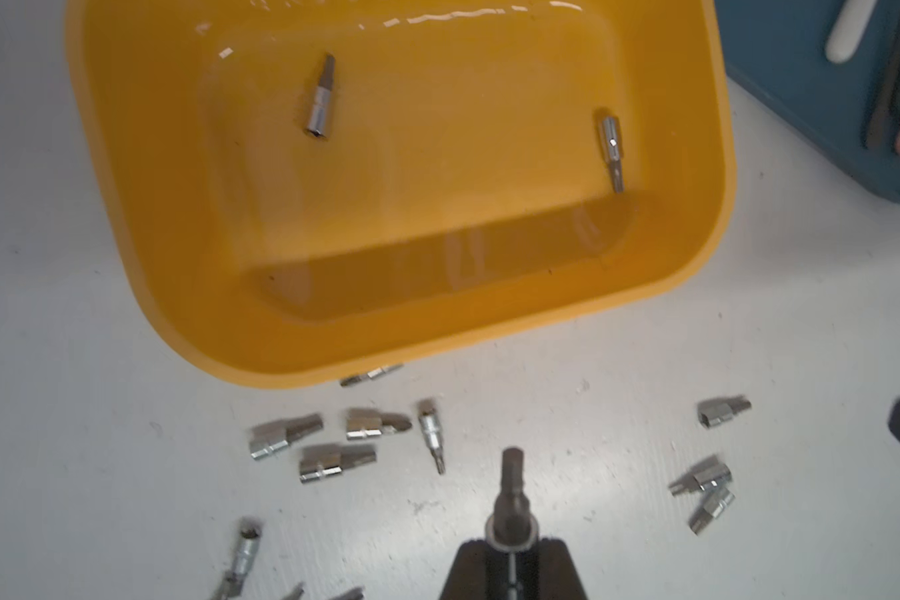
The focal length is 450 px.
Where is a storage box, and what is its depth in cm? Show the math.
Position in the image: (139, 160)
Endpoints: (94, 166), (723, 60)
Span in pixels = √((723 − 94)² + (166 − 60)²) = 638 px
Real span ≈ 25.5 cm
Distance from the camera = focal length × real span / span in pixels = 450 × 25.5 / 638 = 18.0 cm
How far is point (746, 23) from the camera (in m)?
0.279
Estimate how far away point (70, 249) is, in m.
0.208
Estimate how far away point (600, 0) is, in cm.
24.0
